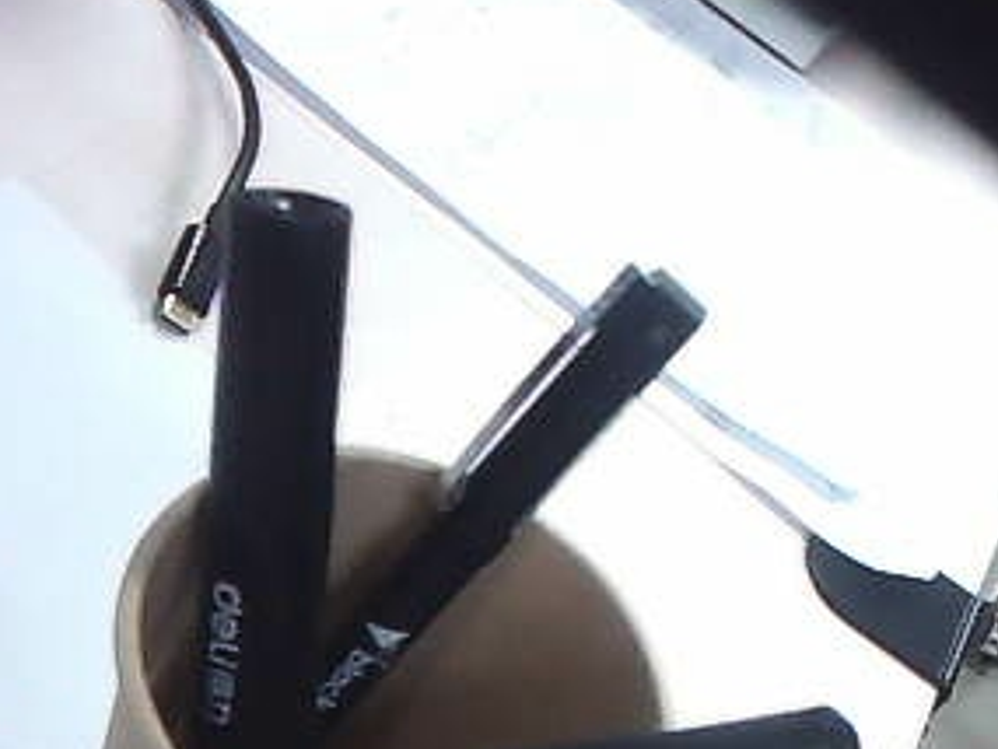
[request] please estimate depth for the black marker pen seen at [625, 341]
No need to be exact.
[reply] Estimated at 22 centimeters.
